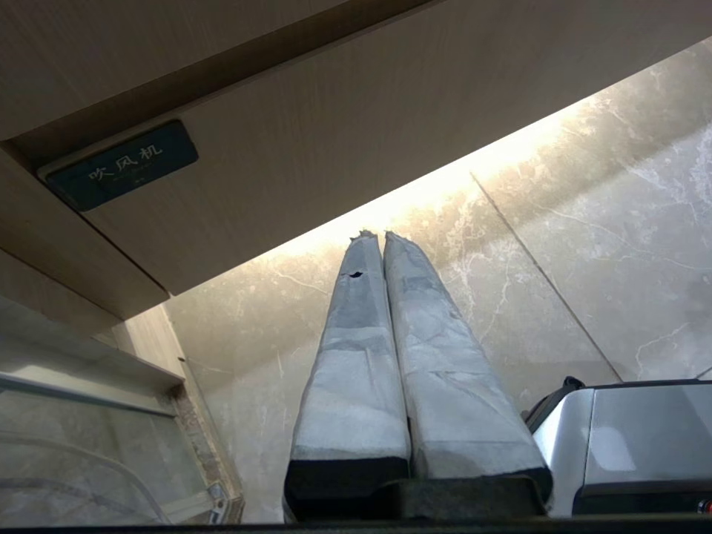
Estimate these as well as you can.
Query: how far between the point at (0, 290) and the point at (49, 339)
(in cm) Roughly is fine.
Result: The direct distance between the point at (0, 290) and the point at (49, 339) works out to 9 centimetres.
Query: When you look at this photo, can you tell me which of the two, the point at (196, 487) or the point at (49, 339), is positioned farther away from the camera that took it?
Result: Of the point at (196, 487) and the point at (49, 339), the camera is farther from the point at (196, 487).
Query: What's the depth to the point at (541, 47)? (in cm) Roughly is fine.
Result: Seen from the camera, the point at (541, 47) lies at a depth of 51 centimetres.
Query: Give the range difference of the point at (379, 58) relative to the point at (0, 290). (in cm) Roughly is fine.
Result: Along the optical axis, the point at (379, 58) is offset behind the point at (0, 290) by 7 centimetres.
Query: Can you measure the point at (541, 47) to the point at (698, 262)? (in cm) Roughly is fine.
Result: The vector from the point at (541, 47) to the point at (698, 262) has a length of 55 centimetres.
Query: If I'm looking through this camera, how far away is the point at (606, 325)? (in cm) Roughly is fine.
Result: Seen from the camera, the point at (606, 325) lies at a depth of 80 centimetres.
Query: I want to know how far the point at (698, 262) is from the camera. (in cm) Roughly is fine.
Result: From the look of it, the point at (698, 262) is 84 centimetres from the camera.
